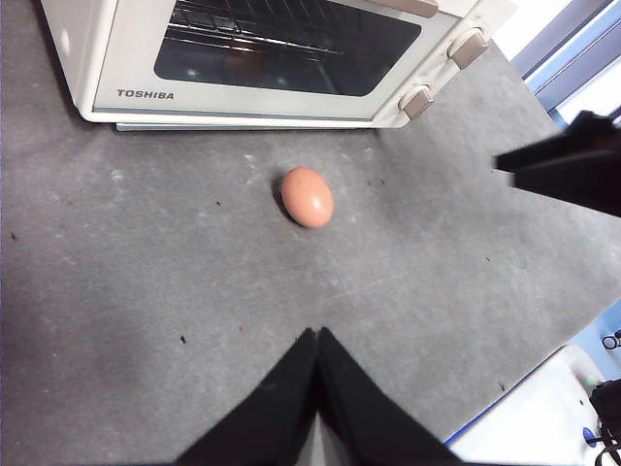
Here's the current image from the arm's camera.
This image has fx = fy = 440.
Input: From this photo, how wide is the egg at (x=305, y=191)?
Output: About 4.4 centimetres
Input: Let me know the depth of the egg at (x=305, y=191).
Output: About 39.4 centimetres
